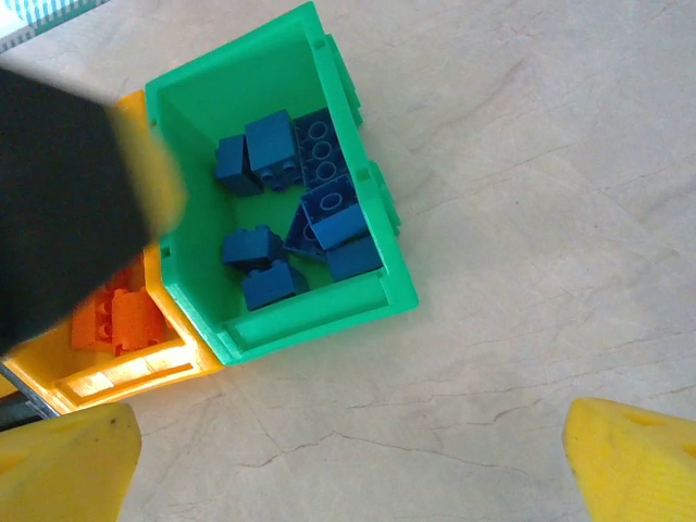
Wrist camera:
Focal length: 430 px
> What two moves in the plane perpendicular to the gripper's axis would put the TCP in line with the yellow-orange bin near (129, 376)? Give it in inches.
Left 5.2 in, down 4.1 in.
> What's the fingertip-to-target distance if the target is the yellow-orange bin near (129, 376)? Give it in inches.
Roughly 8.4 in.
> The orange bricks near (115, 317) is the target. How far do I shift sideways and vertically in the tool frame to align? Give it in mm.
Left 155 mm, down 86 mm.
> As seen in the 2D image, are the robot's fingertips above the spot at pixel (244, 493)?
Yes.
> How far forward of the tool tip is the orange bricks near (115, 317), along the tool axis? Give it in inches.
Roughly 6.7 in.
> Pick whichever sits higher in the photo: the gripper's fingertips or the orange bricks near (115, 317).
The orange bricks near (115, 317).
